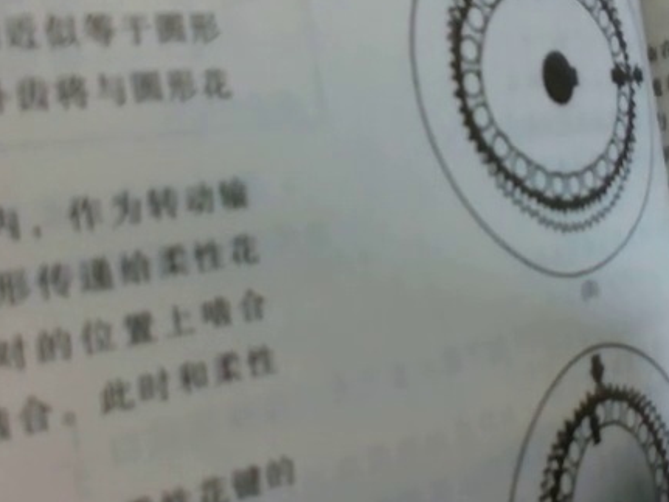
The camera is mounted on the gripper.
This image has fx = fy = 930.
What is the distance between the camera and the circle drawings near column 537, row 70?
126 millimetres
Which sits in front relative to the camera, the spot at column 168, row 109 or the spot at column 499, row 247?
The spot at column 168, row 109
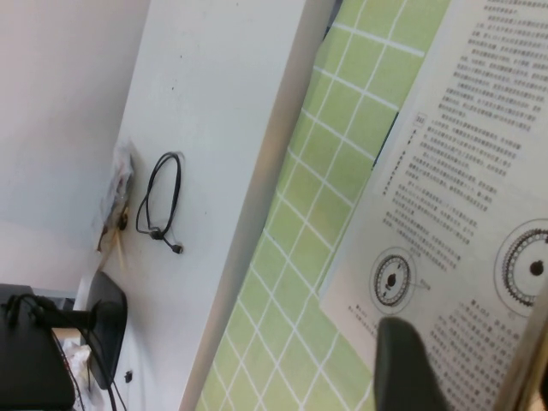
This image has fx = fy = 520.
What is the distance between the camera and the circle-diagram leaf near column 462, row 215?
298 millimetres
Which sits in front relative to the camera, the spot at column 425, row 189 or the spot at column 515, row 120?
The spot at column 515, row 120
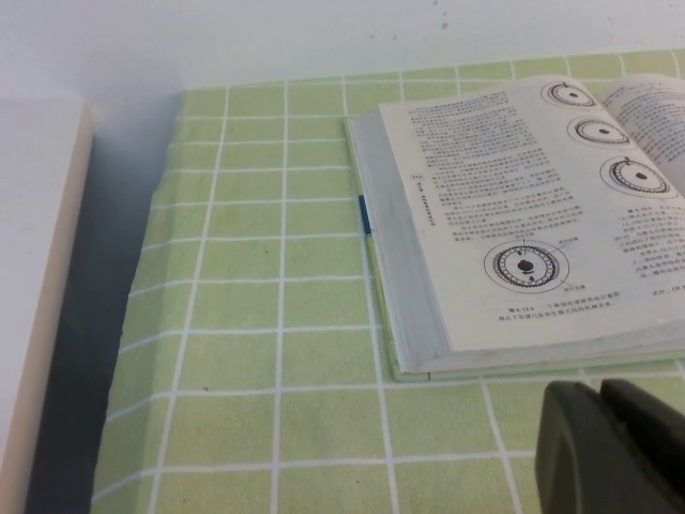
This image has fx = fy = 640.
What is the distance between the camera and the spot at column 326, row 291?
366 millimetres
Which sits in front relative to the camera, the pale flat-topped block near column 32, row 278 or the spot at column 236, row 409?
The spot at column 236, row 409
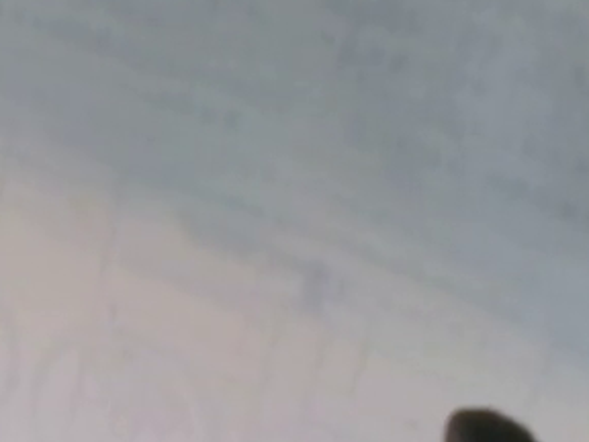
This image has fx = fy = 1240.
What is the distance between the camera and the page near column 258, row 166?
164 millimetres
